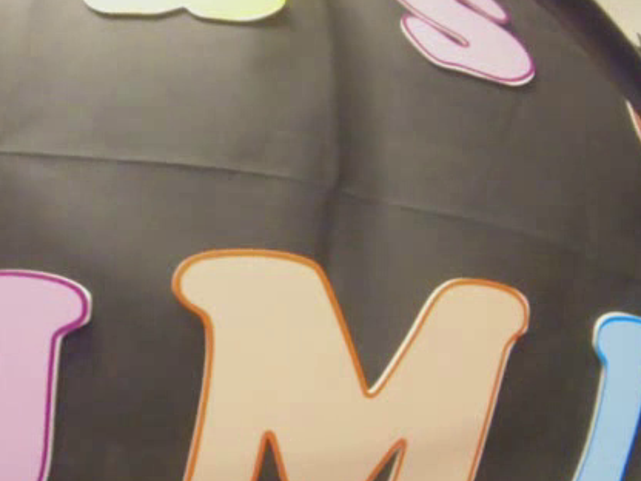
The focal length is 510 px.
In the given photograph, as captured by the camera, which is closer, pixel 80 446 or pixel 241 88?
pixel 80 446

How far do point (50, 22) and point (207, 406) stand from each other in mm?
488

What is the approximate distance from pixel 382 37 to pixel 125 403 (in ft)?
1.750

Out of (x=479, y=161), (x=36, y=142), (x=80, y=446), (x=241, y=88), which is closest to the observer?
(x=80, y=446)

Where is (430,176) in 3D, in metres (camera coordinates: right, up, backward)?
(0.116, 0.074, -0.489)

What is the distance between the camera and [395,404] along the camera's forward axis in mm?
414

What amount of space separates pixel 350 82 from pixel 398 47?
0.368 ft

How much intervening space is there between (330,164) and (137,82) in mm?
202

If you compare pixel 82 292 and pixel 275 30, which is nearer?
pixel 82 292

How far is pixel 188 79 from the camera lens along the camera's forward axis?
0.449 meters

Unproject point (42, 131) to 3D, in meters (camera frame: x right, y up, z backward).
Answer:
(-0.244, 0.127, -0.391)

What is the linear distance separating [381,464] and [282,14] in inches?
20.97

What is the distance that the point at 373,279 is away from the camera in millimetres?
437

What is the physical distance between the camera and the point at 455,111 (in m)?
0.533

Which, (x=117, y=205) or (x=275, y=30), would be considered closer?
(x=117, y=205)

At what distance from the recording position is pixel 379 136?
487mm

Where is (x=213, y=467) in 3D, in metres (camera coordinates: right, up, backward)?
(-0.076, -0.210, -0.351)

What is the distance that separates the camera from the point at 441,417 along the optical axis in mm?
429

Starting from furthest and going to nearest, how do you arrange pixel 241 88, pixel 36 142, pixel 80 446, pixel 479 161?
pixel 479 161, pixel 241 88, pixel 36 142, pixel 80 446

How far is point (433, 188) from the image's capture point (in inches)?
19.12

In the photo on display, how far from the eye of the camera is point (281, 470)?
36.9cm

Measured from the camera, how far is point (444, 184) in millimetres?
491

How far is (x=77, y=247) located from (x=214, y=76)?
23.8 cm
